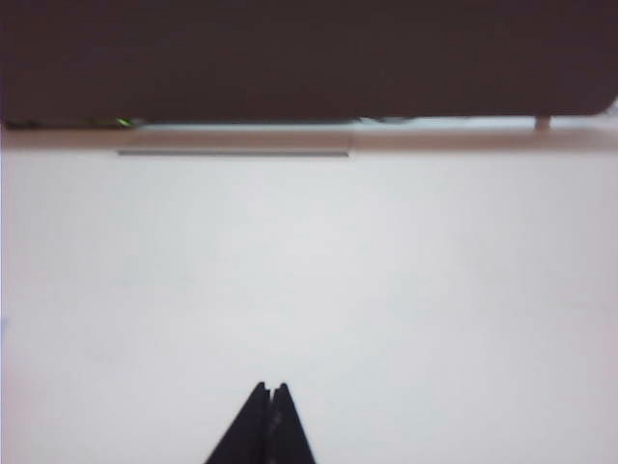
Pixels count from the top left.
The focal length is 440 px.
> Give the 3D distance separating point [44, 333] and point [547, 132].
0.721 m
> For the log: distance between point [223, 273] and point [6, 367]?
0.172 m
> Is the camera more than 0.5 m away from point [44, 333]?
No
